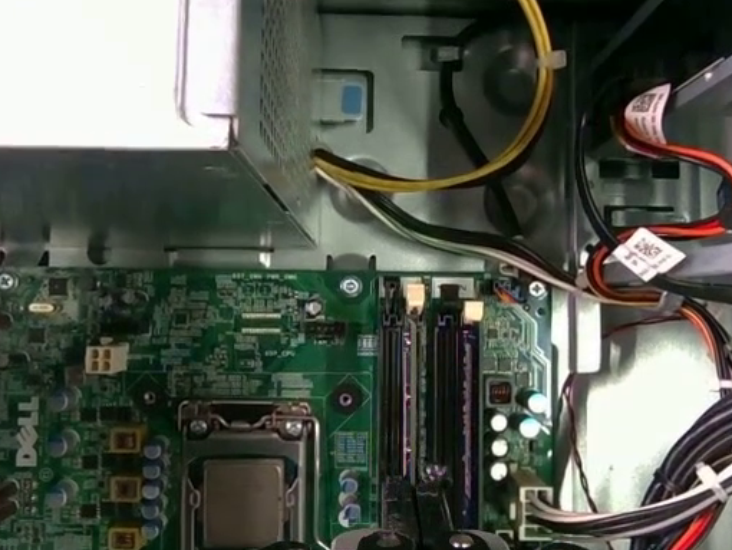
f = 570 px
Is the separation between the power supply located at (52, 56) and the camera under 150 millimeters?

yes

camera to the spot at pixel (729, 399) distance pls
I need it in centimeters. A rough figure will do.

approx. 17 centimeters

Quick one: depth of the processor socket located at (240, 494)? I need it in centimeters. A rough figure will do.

approx. 21 centimeters

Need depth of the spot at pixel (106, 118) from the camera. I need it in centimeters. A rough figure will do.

approx. 8 centimeters

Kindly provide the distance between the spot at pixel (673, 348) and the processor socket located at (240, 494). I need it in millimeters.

approx. 186 millimeters

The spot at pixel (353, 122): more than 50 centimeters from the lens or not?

no

